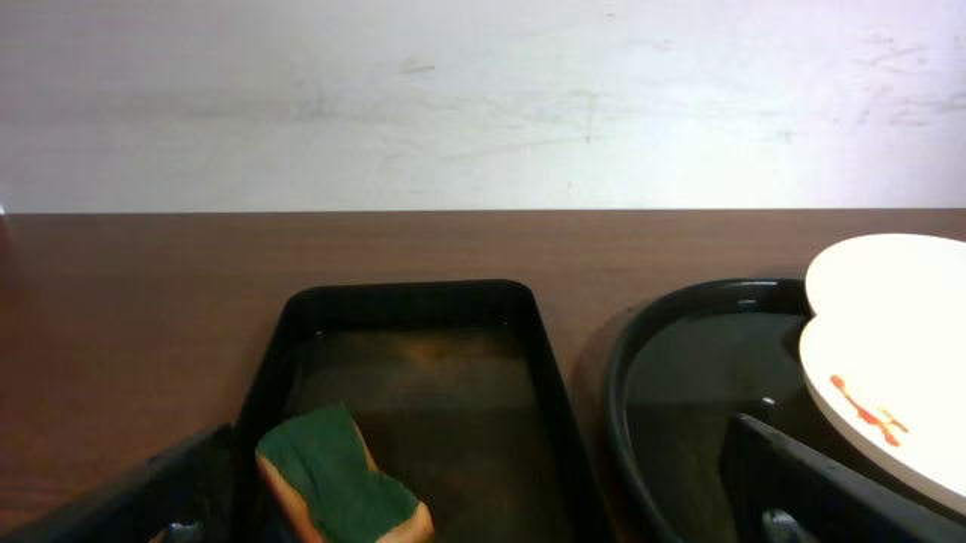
Should a stitched panorama frame go on the right or left edge to reveal more space on the green sponge's side of the gripper? left
If the arm jogs its gripper a bit to the left in the camera image, does that move it toward or away from the green sponge? toward
If this photo were printed on thin paper and viewed from the front, which side would the smeared white plate @ (883, 337) be on, left or right? right
